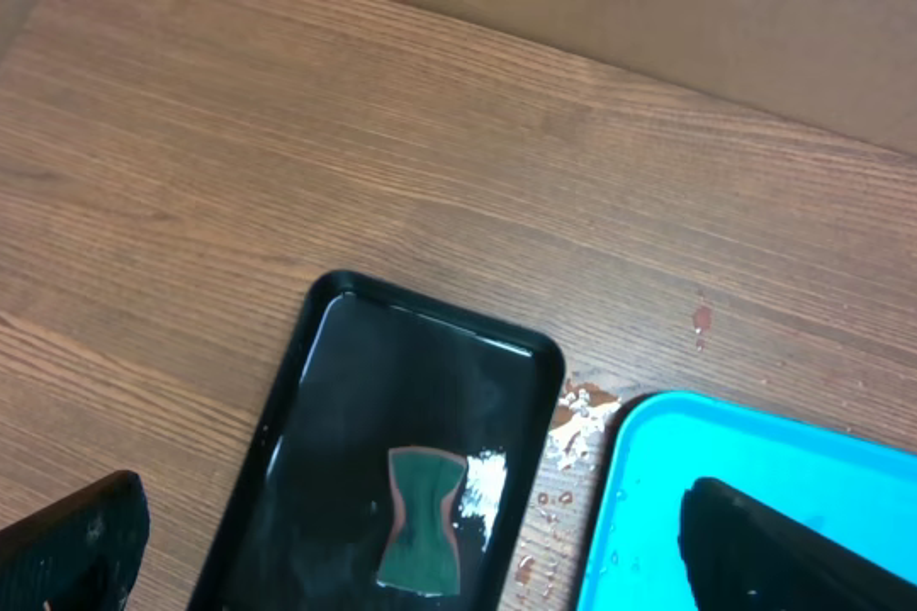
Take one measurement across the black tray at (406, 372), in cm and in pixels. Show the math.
Real size: about 20.0 cm
Edges: (255, 435), (521, 523)
Size in pixels = sqrt((521 - 255)^2 + (523 - 435)^2) = 280 px
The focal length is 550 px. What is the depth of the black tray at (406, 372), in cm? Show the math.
Depth = focal length * real size / size in pixels = 550 * 20.0 / 280 = 39.3 cm
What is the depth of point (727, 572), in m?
0.082
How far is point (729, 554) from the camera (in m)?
0.082
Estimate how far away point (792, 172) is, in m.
0.451
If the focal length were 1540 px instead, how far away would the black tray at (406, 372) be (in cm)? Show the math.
Depth = focal length * real size / size in pixels = 1540 * 20.0 / 280 = 110.0 cm
